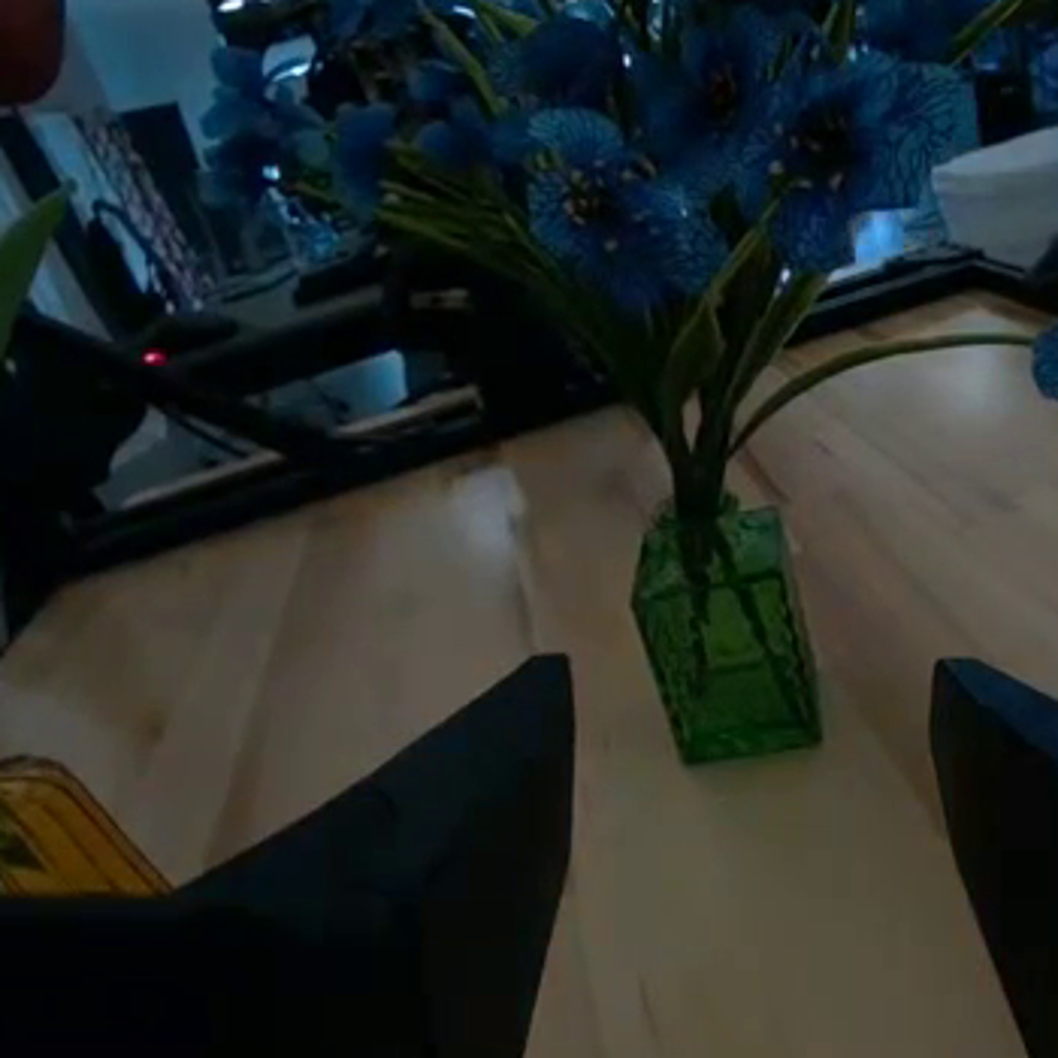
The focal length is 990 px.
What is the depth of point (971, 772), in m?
0.095
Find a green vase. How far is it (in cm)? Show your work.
Position in the image: (723, 630)
Edge pixels: (644, 649), (801, 615)
Span in the image = sqrt((801 - 644)^2 + (649 - 615)^2) = 161 px
Physical span: about 5.3 cm
Distance = focal length * physical span / span in the image = 990 * 5.3 / 161 = 32.6 cm
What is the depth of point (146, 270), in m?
4.458
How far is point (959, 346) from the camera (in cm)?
65.3
